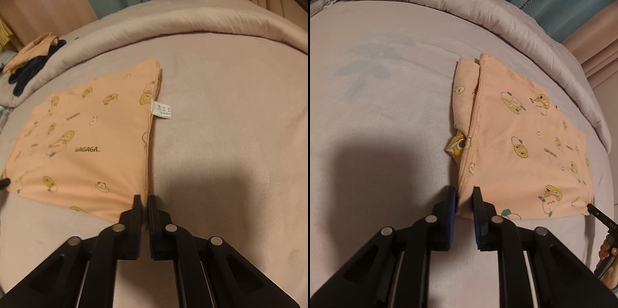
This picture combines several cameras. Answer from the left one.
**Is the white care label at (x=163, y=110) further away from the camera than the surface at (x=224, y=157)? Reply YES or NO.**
YES

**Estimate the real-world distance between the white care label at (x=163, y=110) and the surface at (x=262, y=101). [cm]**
10.8

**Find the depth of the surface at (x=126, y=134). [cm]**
13.9

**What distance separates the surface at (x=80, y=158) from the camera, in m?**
0.139

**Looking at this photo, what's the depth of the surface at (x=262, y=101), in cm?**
11.3

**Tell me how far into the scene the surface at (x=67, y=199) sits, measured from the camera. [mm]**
129

